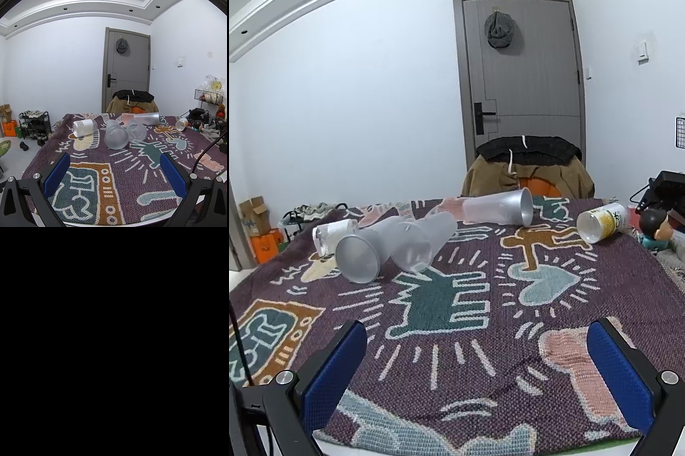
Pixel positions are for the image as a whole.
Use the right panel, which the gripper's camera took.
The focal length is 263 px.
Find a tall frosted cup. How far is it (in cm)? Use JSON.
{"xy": [497, 207], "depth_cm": 55.5}
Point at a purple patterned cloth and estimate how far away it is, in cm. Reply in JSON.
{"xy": [472, 294], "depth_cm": 36.0}
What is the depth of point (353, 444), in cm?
16.2
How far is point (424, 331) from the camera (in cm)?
29.7
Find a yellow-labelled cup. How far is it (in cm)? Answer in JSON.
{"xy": [601, 221], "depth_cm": 43.5}
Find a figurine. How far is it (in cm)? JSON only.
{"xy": [656, 230], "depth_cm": 37.4}
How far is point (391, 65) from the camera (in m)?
1.475
